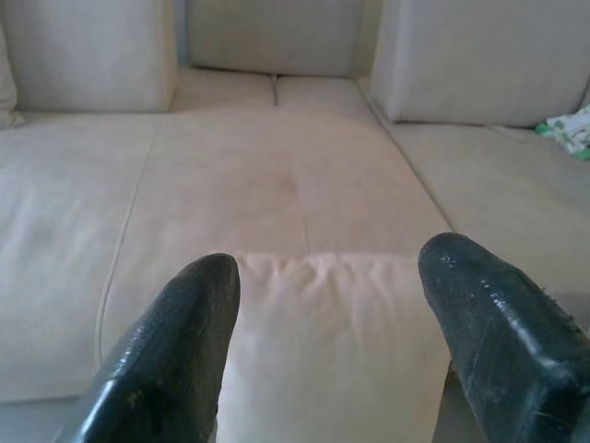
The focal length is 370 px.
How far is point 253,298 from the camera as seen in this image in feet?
1.220

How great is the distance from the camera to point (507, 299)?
67 mm

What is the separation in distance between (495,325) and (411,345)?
1.111ft

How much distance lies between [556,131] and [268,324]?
1044 millimetres

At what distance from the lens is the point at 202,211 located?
63.4cm

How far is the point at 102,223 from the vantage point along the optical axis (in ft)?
1.937

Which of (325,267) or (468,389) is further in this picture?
(325,267)

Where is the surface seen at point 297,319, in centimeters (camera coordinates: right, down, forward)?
(0.3, 9.2, 36.6)

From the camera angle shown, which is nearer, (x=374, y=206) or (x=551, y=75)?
(x=374, y=206)

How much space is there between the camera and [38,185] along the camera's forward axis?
65.4cm

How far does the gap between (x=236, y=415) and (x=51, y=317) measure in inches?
11.08

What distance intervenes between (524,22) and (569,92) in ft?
0.842

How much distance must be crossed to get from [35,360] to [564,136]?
124.5 centimetres

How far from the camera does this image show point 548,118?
1057 millimetres

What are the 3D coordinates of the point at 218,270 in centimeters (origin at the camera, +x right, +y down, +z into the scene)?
(-1.8, 1.1, 8.8)

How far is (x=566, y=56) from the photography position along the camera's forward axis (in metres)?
0.982

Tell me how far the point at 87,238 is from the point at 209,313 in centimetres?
57.7

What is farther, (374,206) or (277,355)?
(374,206)

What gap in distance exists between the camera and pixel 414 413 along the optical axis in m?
0.402

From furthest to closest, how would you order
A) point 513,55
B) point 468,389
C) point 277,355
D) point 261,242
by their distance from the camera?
point 513,55, point 261,242, point 277,355, point 468,389

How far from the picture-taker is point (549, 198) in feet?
2.714

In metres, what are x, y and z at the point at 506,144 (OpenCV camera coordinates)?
(0.552, -0.211, 0.959)

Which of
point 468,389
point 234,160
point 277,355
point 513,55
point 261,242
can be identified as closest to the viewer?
point 468,389
